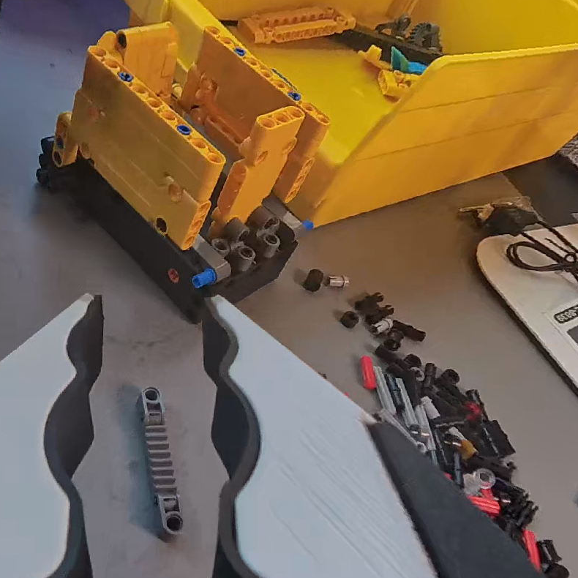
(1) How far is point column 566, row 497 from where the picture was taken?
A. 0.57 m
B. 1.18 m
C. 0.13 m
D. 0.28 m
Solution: D
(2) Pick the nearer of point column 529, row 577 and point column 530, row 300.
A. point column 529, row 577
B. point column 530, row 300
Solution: A
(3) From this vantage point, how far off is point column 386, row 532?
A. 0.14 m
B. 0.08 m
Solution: B
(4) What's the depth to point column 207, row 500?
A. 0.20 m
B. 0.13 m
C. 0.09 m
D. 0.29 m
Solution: A
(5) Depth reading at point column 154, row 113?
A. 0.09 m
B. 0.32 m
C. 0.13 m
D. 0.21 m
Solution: D
